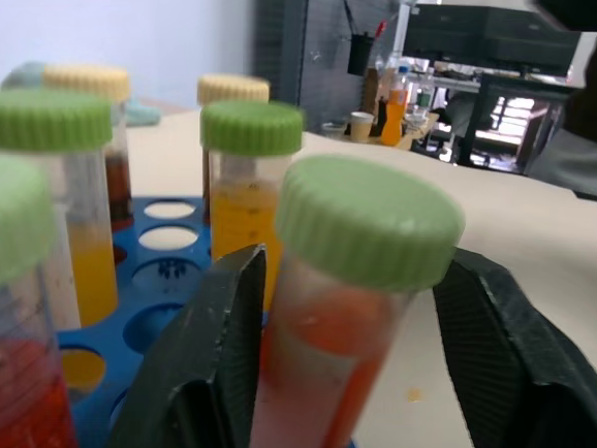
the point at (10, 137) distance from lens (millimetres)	108
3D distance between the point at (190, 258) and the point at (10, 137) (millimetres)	90
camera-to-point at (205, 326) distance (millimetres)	68
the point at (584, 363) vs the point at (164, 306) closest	point at (584, 363)
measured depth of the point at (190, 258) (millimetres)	184
